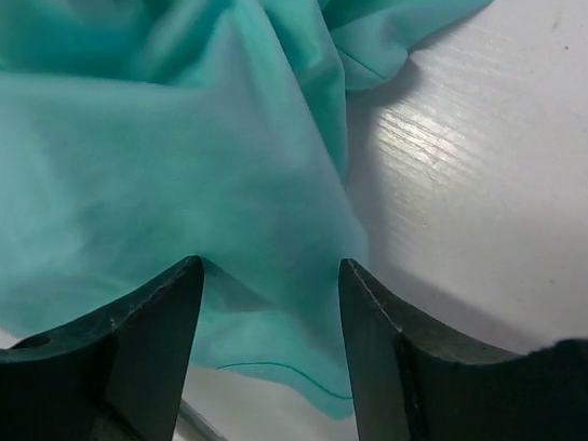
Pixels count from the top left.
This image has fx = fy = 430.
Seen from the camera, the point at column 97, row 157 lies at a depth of 130 millimeters.
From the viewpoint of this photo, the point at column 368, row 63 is 162 millimeters away.
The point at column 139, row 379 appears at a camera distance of 90 millimeters.
